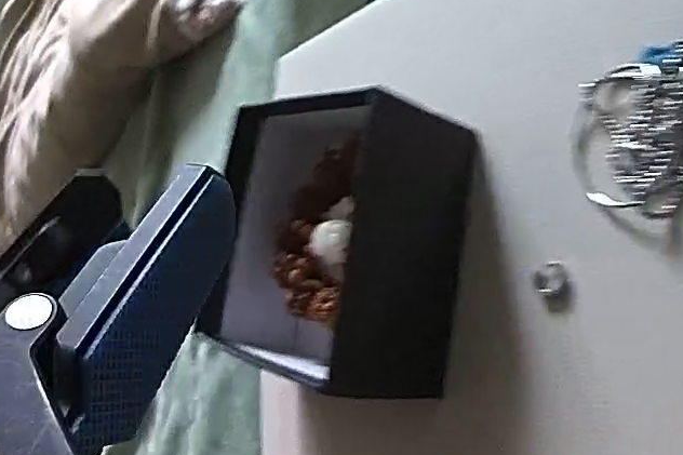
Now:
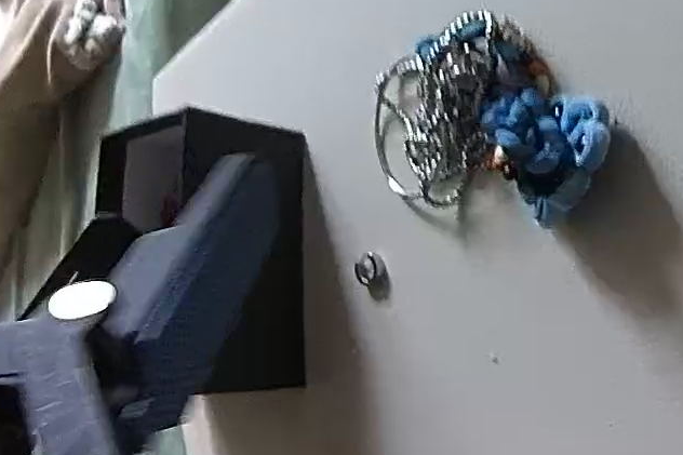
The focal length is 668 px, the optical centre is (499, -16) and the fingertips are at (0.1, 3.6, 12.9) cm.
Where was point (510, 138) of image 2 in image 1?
out of view
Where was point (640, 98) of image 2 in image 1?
out of view
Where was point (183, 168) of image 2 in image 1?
[359, 150]
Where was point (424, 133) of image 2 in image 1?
[642, 141]
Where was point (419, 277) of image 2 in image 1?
[611, 290]
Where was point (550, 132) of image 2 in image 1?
out of view
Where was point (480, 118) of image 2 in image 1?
out of view
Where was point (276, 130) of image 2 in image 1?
[448, 123]
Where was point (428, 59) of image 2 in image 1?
[659, 68]
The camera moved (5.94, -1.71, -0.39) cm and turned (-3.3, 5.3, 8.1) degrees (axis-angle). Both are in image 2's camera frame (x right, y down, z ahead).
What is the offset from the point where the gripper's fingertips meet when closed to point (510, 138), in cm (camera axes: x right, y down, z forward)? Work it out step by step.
In image 1: out of view, so can't triangulate
Depth by eye ≈ 17.4 cm
Right of the camera = (x − centre x) × depth ÷ focal length = (510 − 499) × 17.4 ÷ 668 = 0.3 cm
Down from the camera = (y − centre y) × depth ÷ focal length = (138 − (-16)) × 17.4 ÷ 668 = 4.0 cm
From the fingertips = (right, down, depth) − fingertips = (0.3, 4.0, 17.4) − (0.1, 3.6, 12.9) = (0.2, 0.4, 4.5) cm
Would the fingertips close on that exact spot? no
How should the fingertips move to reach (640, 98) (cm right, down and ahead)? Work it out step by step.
In image 1: out of view, so can't triangulate
Depth by eye ≈ 18.4 cm
Right of the camera = (x − centre x) × depth ÷ focal length = (640 − 499) × 18.4 ÷ 668 = 3.9 cm
Down from the camera = (y − centre y) × depth ÷ focal length = (98 − (-16)) × 18.4 ÷ 668 = 3.1 cm
From the fingertips = (right, down, depth) − fingertips = (3.9, 3.1, 18.4) − (0.1, 3.6, 12.9) = (3.8, -0.5, 5.5) cm
Would the fingertips close on that exact spot? no
